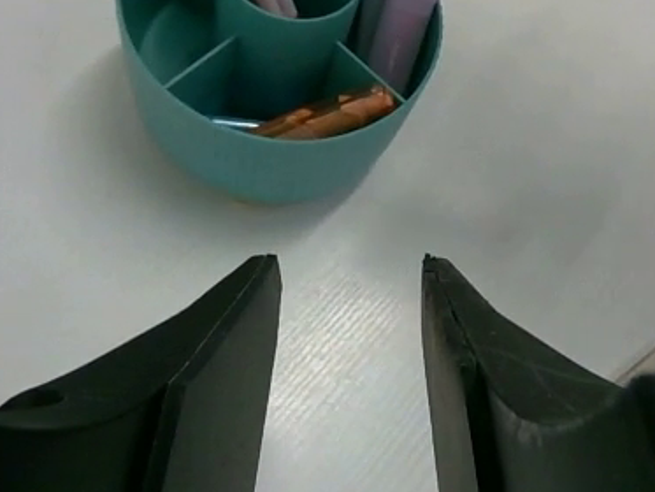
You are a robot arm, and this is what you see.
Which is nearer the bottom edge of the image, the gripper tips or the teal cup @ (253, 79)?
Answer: The gripper tips.
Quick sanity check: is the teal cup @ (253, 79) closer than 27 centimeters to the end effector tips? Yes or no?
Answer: Yes.
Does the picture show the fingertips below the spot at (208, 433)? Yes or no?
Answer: No.
